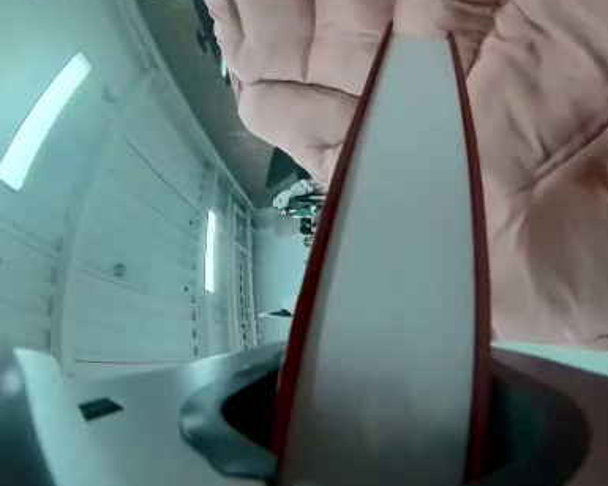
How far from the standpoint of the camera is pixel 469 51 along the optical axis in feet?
0.664

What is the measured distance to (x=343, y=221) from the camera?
0.088 meters

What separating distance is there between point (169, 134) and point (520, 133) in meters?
4.031

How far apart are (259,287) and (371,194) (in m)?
5.124

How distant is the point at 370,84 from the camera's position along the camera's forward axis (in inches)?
4.09

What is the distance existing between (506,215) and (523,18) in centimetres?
23.4

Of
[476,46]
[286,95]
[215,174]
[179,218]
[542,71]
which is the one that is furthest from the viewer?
[215,174]

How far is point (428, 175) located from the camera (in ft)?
0.274

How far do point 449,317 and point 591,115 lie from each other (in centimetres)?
24.9

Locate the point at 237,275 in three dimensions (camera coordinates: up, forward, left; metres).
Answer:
(-0.621, 4.775, 1.284)

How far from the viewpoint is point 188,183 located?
3.743 meters

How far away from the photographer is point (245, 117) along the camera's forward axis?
57.8cm

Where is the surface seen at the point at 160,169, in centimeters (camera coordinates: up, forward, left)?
(91.4, 307.2, 194.6)

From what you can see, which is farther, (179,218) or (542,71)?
(179,218)

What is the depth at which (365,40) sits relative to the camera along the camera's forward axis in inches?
11.75

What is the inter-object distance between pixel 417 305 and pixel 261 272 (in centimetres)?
514.8

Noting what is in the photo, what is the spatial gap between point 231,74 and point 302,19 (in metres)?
0.269

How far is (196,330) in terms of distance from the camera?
3.301 meters

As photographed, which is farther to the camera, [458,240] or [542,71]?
[542,71]

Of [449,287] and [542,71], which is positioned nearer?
[449,287]

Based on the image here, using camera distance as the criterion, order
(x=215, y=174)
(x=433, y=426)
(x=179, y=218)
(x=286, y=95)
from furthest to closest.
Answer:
1. (x=215, y=174)
2. (x=179, y=218)
3. (x=286, y=95)
4. (x=433, y=426)

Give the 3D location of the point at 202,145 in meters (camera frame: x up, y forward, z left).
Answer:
(1.517, 3.787, 1.700)

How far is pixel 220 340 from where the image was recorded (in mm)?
3810
